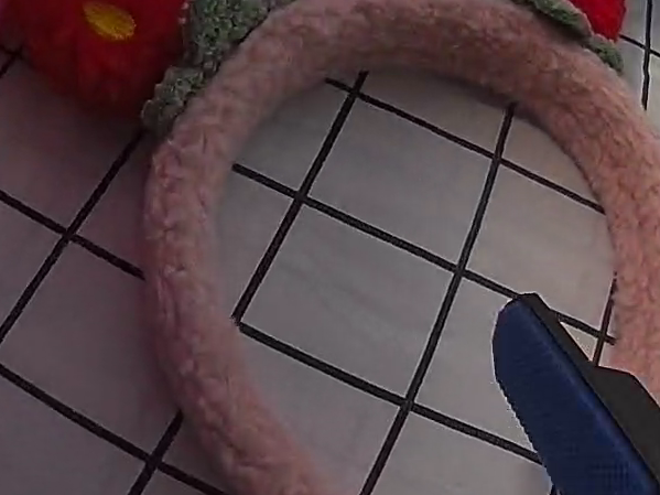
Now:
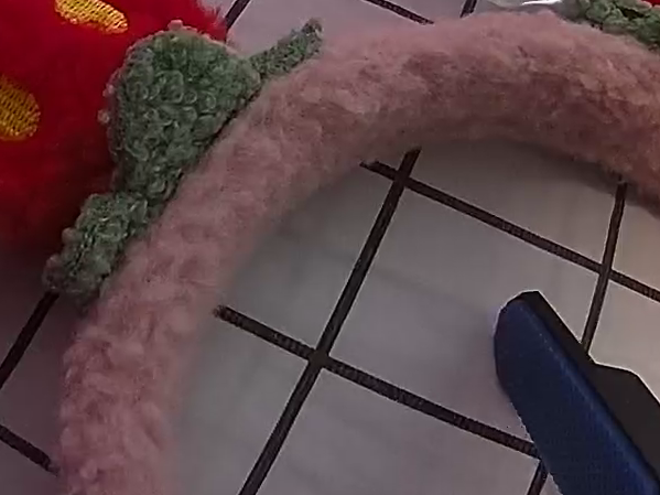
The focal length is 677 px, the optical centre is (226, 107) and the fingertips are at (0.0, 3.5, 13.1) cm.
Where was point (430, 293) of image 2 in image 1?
[374, 161]
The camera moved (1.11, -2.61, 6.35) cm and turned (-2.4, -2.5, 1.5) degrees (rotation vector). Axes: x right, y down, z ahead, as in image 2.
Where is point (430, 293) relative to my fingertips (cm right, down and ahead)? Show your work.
Match in image 1: (374, 161)
Lens distortion: large, but it mostly cancels out here
With the camera's turn undone = (374, 161) rotated by (2.4, 2.5, -1.5) degrees = (406, 129)
Parallax in y = 129 − 293 = -164 px
Pixels from centre = 129 − 107 = 22 px
Depth = (focal length × move down − pixels from centre × move ahead) ÷ parallax = (677 × (-2.61) − 22 × 6.35) ÷ (-164) = (-1766.97 − 139.7) ÷ (-164) = -1906.67 ÷ (-164) = 11.6 cm
Right of the camera ≈ 3.7 cm
Down from the camera ≈ 3.4 cm
From the fingertips = (right, down, depth) − fingertips = (3.7, 3.4, 11.6) − (0.0, 3.5, 13.1) = (3.7, -0.1, -1.5) cm
If I closed now, would that point be between the fingertips? maybe
